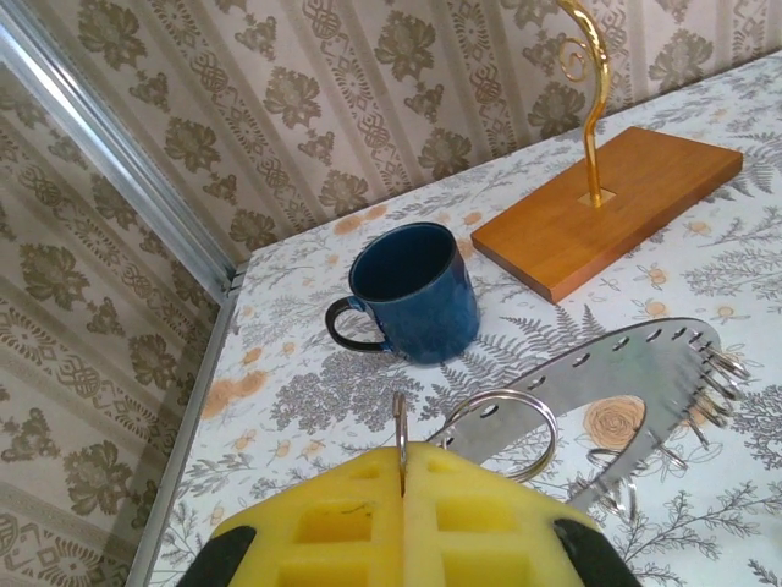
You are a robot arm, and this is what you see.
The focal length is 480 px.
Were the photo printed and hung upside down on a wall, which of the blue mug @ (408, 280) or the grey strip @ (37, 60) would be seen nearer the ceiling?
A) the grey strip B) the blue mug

B) the blue mug

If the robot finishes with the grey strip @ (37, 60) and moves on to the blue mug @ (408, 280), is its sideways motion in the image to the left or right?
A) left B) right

B) right

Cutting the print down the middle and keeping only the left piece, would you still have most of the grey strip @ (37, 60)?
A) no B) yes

B) yes

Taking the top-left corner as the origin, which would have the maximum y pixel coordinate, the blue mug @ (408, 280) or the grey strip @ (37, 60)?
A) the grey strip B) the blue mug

B) the blue mug

